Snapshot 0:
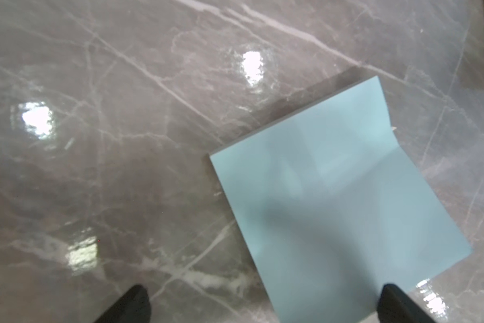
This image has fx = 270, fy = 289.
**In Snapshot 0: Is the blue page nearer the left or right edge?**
right

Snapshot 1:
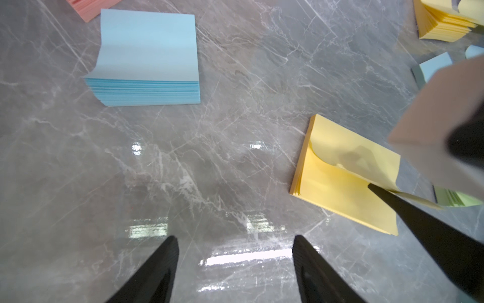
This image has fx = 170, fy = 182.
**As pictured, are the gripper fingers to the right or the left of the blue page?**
right

